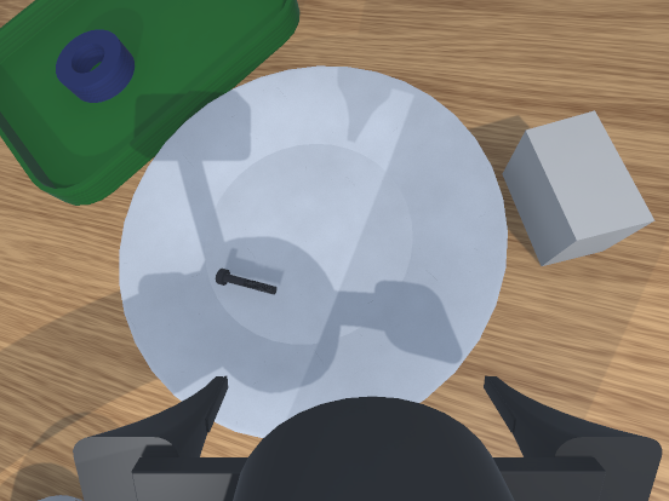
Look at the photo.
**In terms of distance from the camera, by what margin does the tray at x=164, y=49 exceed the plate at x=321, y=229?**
approx. 0.078 meters

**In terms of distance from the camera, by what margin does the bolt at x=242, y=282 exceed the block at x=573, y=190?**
approx. 0.053 meters

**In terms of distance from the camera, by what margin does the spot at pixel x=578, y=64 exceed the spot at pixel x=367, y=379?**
approx. 0.058 meters

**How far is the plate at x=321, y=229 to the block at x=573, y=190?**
approx. 0.152 meters

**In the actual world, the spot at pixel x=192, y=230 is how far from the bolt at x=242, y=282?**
approx. 0.062 meters

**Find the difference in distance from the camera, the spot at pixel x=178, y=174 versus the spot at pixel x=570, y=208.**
approx. 0.087 meters

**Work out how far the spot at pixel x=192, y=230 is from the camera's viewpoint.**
approx. 0.283 meters

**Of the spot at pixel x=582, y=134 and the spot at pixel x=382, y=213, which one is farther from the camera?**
the spot at pixel x=382, y=213

